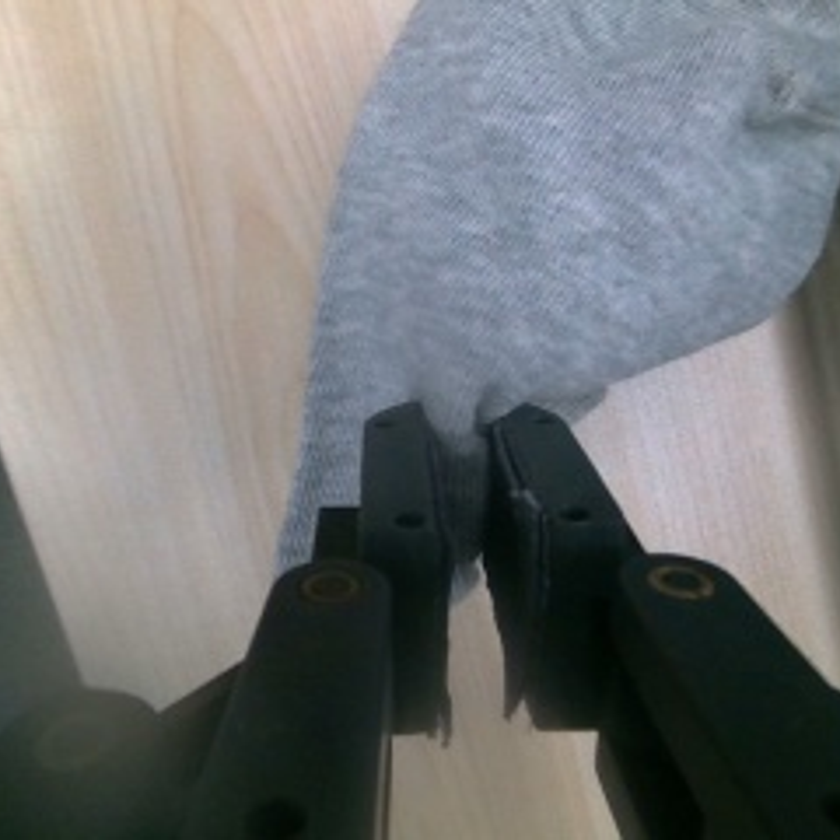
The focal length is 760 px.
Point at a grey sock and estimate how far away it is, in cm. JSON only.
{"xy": [596, 162], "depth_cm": 11.0}
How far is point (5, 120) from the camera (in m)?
0.162
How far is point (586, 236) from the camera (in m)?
0.112
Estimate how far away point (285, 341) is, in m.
0.166
